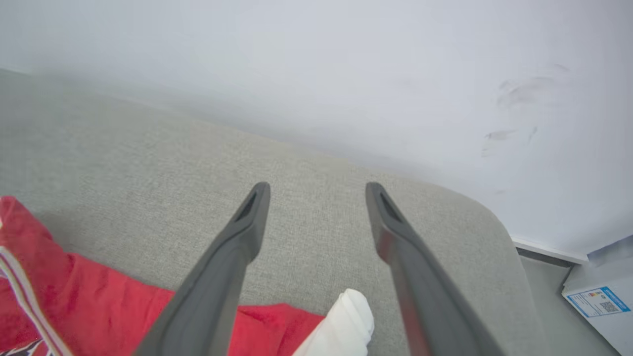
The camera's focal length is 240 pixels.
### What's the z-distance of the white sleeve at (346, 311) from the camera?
19.4 cm.

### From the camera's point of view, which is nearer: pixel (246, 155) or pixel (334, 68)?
Pixel (246, 155).

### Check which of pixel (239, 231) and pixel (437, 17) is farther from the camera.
Pixel (437, 17).

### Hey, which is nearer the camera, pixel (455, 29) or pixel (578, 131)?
Pixel (455, 29).

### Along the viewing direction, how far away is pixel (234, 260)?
7.3 cm.

